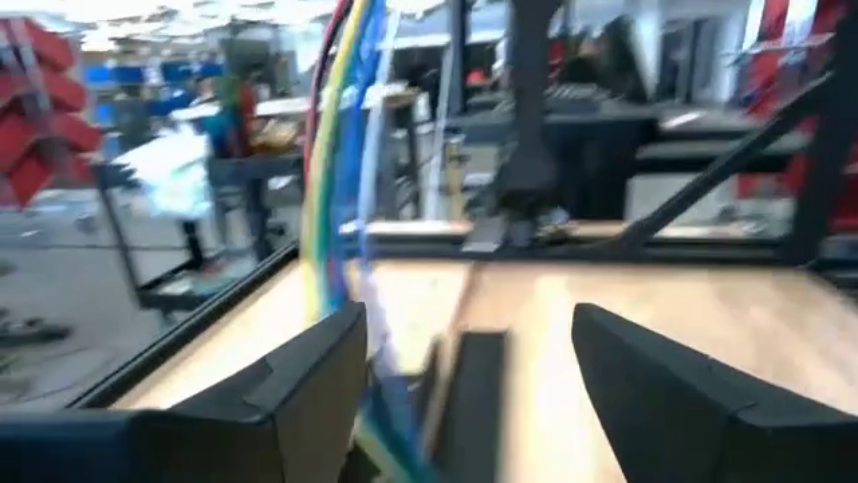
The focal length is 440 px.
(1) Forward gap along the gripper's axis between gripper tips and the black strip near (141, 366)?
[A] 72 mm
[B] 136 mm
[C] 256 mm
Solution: [C]
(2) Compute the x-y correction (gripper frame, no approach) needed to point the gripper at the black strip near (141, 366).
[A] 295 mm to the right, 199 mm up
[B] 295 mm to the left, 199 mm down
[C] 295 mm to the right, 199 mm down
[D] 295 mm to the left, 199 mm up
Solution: [B]
